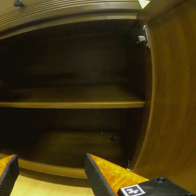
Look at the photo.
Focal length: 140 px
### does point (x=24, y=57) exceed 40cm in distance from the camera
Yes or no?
yes

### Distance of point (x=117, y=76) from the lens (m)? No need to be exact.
Roughly 0.60m.

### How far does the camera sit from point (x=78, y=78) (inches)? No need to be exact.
Roughly 24in.

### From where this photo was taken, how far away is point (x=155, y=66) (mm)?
Point (x=155, y=66) sits about 234mm away.

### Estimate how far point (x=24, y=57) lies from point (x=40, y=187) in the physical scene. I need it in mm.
I'd say 664mm.

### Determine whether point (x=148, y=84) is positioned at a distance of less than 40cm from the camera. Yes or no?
yes

